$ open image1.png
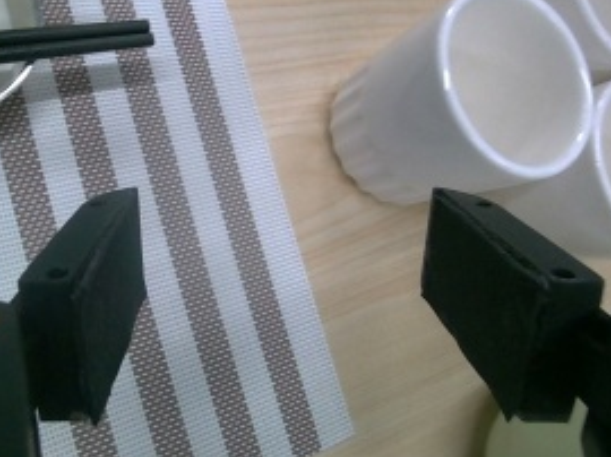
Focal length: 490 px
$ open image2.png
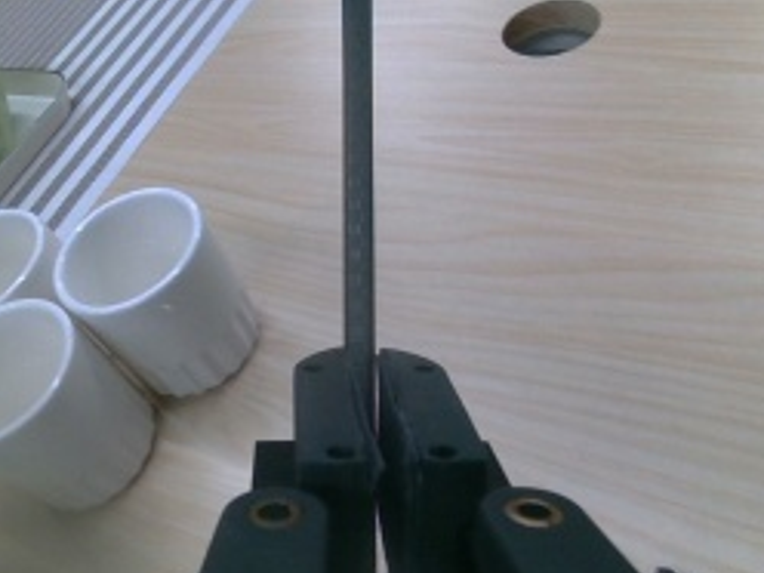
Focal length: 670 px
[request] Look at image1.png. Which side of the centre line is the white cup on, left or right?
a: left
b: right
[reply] b
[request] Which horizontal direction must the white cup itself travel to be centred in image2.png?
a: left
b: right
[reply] b
